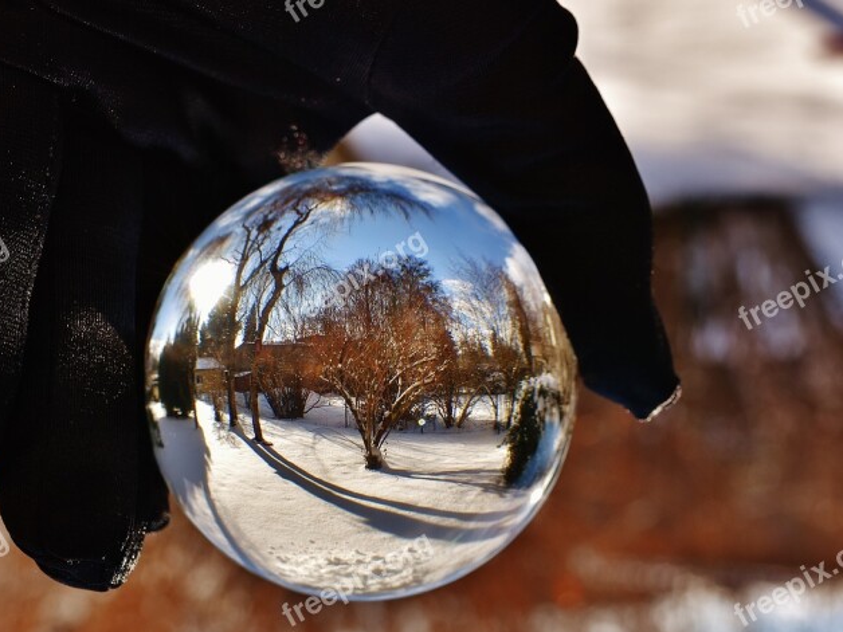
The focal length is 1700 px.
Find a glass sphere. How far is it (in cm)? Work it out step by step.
Location: (360, 381)
Edges: (300, 176), (420, 591)
Apparent span = √((420 − 300)² + (591 − 176)²) = 432 px
True span ≈ 7.5 cm
Depth = focal length × true span ÷ apparent span = 1700 × 7.5 ÷ 432 = 29.5 cm
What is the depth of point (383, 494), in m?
0.292
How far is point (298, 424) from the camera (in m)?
0.287
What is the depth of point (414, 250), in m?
0.294
